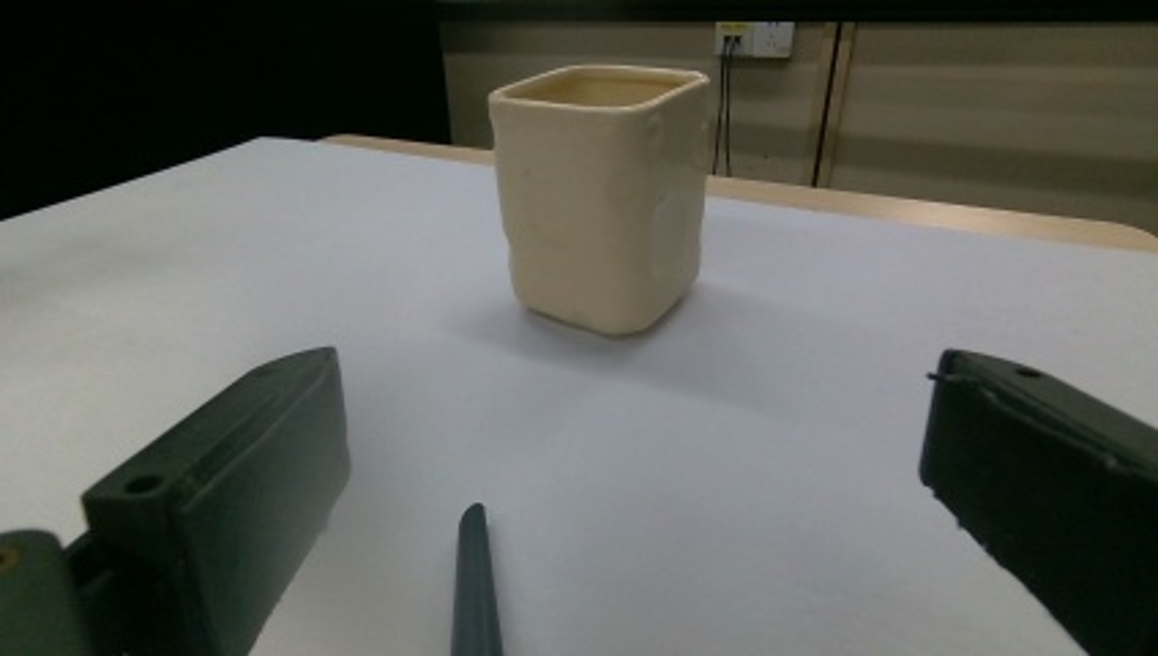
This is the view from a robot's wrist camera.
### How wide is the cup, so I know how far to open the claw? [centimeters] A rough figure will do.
10 cm

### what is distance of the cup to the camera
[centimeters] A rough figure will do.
23 cm

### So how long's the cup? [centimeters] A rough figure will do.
14 cm

